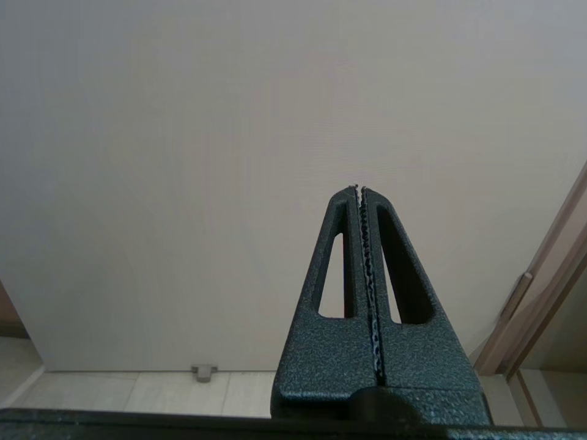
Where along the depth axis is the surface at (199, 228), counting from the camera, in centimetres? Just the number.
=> 63.7
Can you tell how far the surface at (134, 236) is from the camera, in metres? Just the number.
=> 0.649
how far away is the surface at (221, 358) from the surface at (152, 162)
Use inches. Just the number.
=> 18.5
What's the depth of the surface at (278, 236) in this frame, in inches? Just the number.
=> 25.3
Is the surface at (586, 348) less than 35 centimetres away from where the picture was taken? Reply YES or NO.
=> NO
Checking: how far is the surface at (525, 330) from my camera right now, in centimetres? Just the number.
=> 75.8
